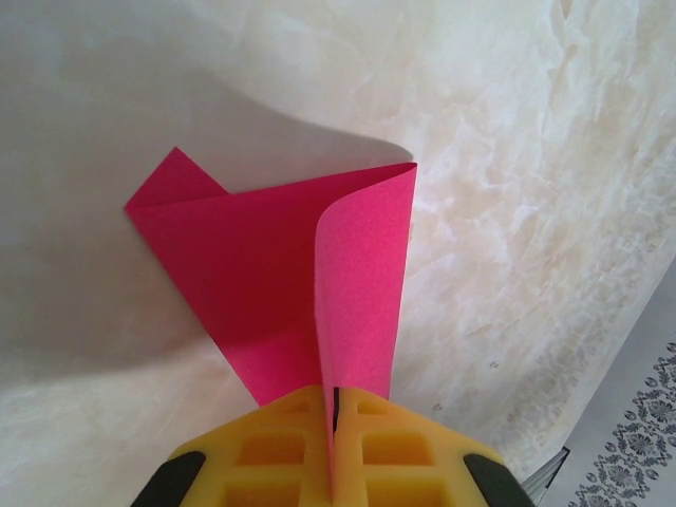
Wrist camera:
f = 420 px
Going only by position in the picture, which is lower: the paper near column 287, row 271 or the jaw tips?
the jaw tips
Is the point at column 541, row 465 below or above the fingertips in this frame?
below
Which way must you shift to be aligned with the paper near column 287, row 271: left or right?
left
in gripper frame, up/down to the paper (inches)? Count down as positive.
-1
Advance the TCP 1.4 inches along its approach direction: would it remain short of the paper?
nope
